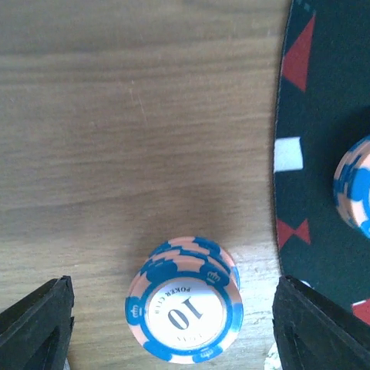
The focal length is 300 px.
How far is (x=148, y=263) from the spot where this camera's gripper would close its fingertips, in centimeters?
1.7

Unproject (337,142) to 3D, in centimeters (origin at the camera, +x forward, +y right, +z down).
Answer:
(11.1, 5.5, -1.5)

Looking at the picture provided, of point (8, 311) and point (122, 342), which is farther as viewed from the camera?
point (122, 342)

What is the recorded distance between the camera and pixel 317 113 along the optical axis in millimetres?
109

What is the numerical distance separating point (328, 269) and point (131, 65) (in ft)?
0.35

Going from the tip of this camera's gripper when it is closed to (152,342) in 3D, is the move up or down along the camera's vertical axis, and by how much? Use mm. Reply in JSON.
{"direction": "down", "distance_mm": 20}

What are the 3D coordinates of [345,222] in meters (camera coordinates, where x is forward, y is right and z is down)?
(0.116, 0.060, 0.014)

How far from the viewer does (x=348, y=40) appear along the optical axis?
0.10 meters

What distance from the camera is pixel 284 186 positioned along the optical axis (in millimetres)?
114

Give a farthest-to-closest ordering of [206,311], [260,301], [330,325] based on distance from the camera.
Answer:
[260,301] → [206,311] → [330,325]

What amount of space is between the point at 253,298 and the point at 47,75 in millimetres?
118

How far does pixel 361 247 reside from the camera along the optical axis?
0.390ft

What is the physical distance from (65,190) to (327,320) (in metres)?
0.10

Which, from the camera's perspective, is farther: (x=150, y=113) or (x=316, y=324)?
(x=150, y=113)

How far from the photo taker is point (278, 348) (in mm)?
93

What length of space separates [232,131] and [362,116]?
0.151 ft

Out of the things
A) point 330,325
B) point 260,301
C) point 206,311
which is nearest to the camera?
point 330,325

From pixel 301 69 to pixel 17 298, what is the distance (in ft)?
0.47

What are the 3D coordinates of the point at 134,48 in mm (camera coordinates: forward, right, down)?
(106, -18, -48)

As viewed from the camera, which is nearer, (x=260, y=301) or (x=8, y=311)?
(x=8, y=311)

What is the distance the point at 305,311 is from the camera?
0.07 meters

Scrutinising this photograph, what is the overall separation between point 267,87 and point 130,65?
5.0 centimetres

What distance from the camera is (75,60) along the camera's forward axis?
107 mm

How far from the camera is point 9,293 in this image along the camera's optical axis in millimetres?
122

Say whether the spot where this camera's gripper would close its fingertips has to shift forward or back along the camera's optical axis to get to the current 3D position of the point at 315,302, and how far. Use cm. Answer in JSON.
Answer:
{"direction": "back", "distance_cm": 2.0}

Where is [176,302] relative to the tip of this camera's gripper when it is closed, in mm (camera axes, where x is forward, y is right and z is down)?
(6, 1, 4)

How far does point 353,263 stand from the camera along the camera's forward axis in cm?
12.0
